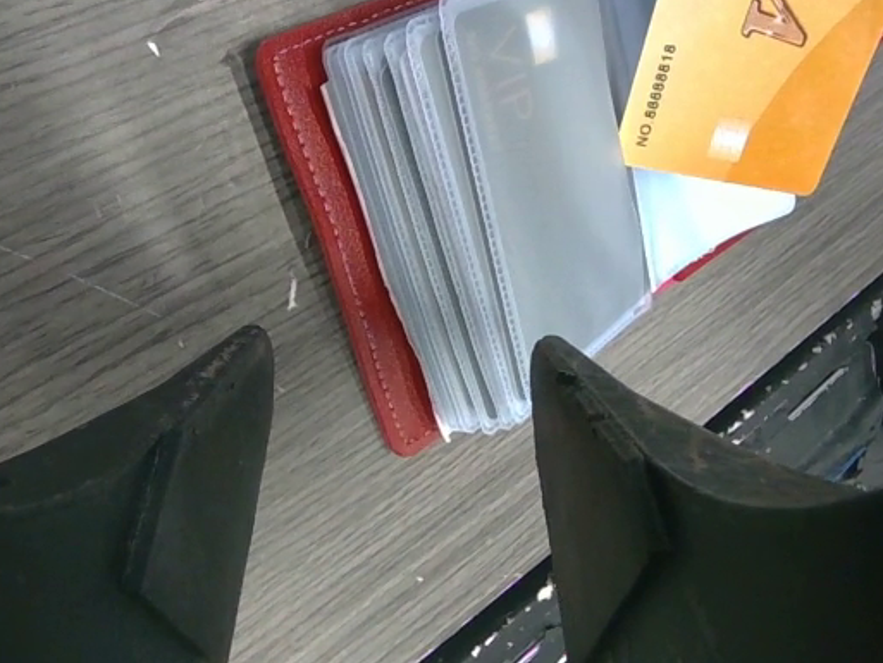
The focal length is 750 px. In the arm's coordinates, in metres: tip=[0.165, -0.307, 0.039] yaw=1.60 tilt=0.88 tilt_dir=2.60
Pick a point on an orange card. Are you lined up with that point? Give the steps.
Orange card: at (773, 7)
Spot straight below the gripper: (351, 329)
Offset right in the picture ≈ 0.089 m
Offset up in the picture ≈ 0.071 m
Picture right, in the arm's axes = (cos(yaw), sin(yaw)) = (cos(1.60), sin(1.60)) = (-0.029, 1.000)
Picture up, in the arm's axes = (-sin(yaw), cos(yaw)) = (-1.000, -0.029)
Move = offset right × picture right + offset up × picture up = 0.089 × (-0.029, 1.000) + 0.071 × (-1.000, -0.029) = (-0.074, 0.087) m
Goal = tip + move = (0.165, -0.307) + (-0.074, 0.087) = (0.091, -0.220) m
Distance to move = √((-0.074)² + 0.087²) = 0.114 m
Lined up (within 0.02 m)? 0.114 ≥ 0.02, so no
